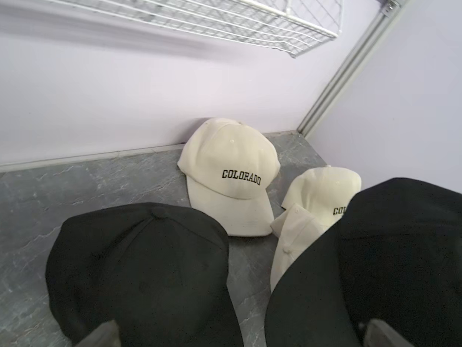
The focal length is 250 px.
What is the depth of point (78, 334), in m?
0.247
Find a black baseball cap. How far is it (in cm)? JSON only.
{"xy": [138, 261], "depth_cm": 23.6}
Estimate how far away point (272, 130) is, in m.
0.762
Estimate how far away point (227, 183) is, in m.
0.459
